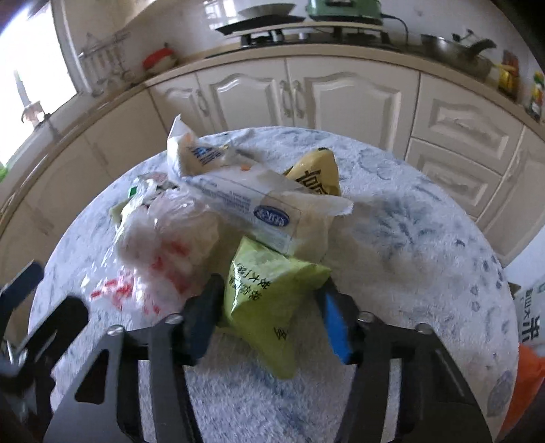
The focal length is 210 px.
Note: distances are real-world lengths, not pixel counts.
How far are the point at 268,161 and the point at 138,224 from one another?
14.5 centimetres

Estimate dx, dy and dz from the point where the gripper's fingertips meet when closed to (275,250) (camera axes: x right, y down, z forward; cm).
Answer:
(0.3, -2.2, -1.8)

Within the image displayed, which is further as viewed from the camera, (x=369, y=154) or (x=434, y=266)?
(x=369, y=154)

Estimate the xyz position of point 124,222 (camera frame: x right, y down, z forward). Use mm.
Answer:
(-83, -1, 102)

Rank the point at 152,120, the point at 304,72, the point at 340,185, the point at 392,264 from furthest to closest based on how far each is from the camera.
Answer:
the point at 152,120, the point at 304,72, the point at 340,185, the point at 392,264

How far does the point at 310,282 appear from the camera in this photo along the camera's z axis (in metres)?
0.103

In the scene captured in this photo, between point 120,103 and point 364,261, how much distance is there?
1.178m

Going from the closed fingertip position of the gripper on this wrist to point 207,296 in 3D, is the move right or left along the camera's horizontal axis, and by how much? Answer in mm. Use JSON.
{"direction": "left", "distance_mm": 30}

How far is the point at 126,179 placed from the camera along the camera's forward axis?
25.7 centimetres

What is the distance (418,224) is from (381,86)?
527 millimetres

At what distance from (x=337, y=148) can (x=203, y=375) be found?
232mm

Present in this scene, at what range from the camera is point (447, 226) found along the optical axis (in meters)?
0.125

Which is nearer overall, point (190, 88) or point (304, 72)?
point (304, 72)

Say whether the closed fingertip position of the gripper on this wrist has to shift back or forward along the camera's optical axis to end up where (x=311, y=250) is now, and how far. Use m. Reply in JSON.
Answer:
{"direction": "back", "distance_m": 0.021}

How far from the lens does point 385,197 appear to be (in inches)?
6.12

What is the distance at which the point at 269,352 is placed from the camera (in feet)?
0.285

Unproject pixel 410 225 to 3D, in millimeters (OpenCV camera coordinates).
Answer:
(110, 2, 135)

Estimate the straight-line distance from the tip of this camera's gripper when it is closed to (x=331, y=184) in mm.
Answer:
80

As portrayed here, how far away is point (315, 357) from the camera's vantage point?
9.6cm

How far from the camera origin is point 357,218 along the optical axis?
5.83 inches

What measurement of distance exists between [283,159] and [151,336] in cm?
19.0

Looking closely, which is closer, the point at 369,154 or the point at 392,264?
the point at 392,264

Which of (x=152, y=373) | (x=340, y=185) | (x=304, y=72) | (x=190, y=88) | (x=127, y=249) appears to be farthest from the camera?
(x=190, y=88)

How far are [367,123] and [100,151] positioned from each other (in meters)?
1.142

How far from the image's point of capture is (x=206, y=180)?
0.119m

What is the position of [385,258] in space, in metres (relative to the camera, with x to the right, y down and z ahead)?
(0.080, 0.024, 0.124)

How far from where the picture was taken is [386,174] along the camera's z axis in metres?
0.172
